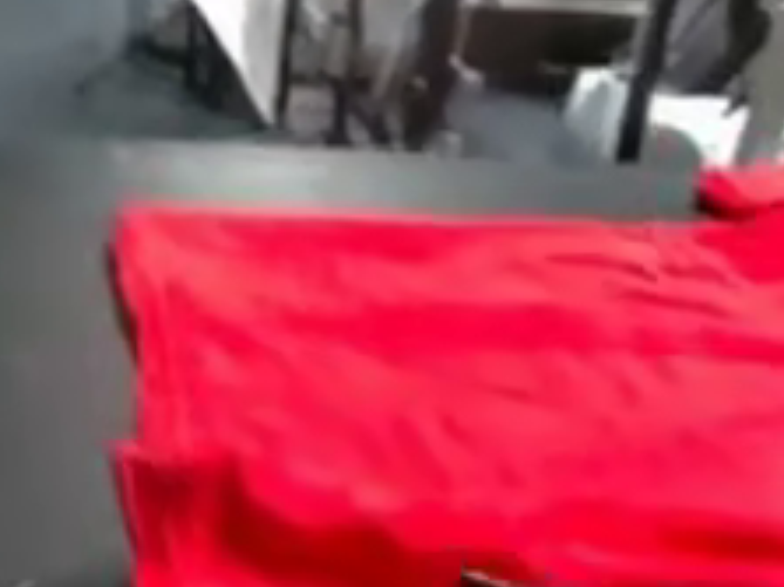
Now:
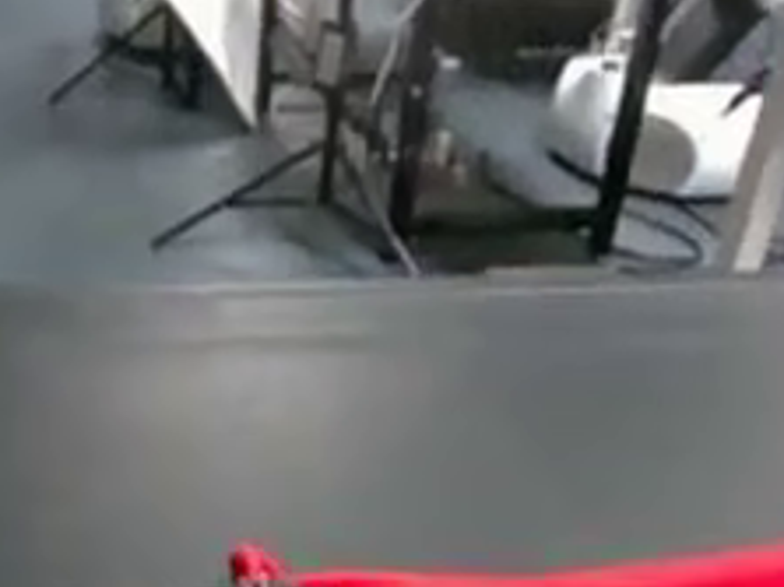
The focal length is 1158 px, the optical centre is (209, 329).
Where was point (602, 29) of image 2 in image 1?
[624, 48]
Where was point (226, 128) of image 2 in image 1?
[244, 125]
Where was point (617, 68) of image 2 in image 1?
[627, 78]
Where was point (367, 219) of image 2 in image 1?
hidden
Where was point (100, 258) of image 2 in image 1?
hidden
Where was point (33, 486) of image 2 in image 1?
out of view
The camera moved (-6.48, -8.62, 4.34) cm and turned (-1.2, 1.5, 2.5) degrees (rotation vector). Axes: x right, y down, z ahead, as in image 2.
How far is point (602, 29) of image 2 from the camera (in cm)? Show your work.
Same point in image 1: (624, 48)
Lens distortion: small
Without the rotation = (624, 48) rotated by (1.2, -1.5, -2.5) degrees = (579, 8)
Shift in x = 579 - 602 = -23 px
Pixels from centre = 579 - 209 = 370 px
Depth = (focal length · move right - pixels from centre · move ahead) / shift = (1158 · (-6.48) - 370 · 4.34) / (-23) = (-7503.84 - 1605.8) / (-23) = -9109.64 / (-23) = 396.1 cm
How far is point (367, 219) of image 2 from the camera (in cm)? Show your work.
Same point in image 1: hidden, so can't triangulate
Estimated depth ≈ 271.4 cm
